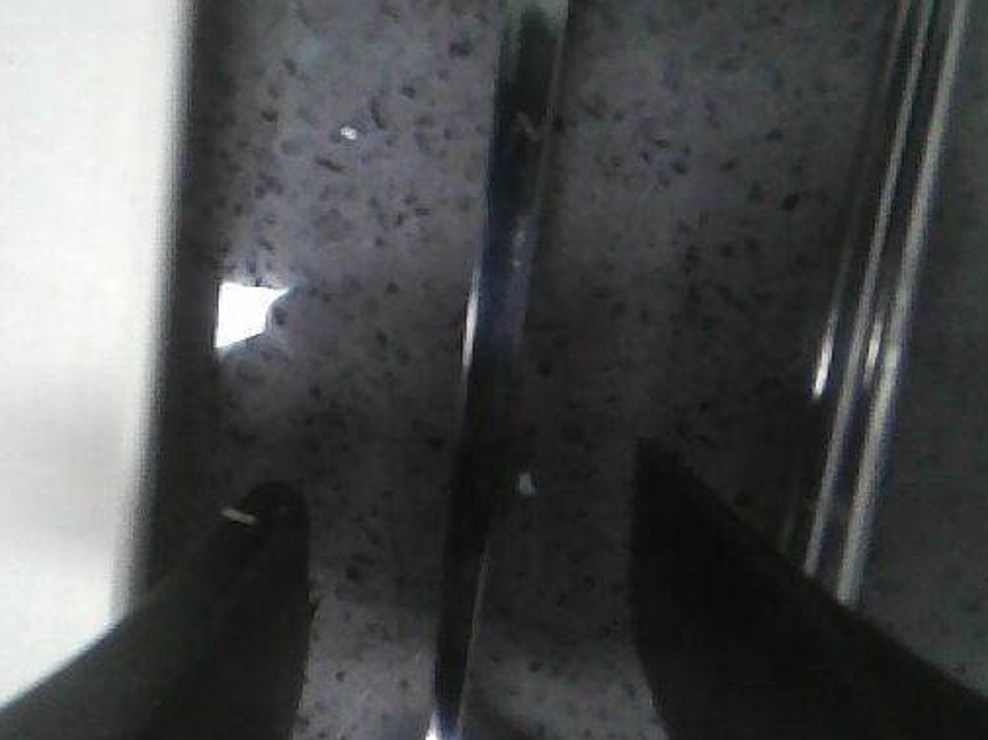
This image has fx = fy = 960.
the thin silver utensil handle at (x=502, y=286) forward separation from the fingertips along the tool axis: 0.023 m.
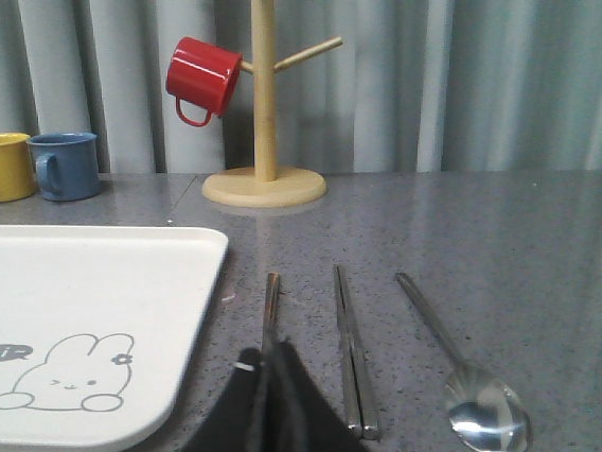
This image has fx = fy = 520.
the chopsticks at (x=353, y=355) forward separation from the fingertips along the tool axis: 0.158 m.
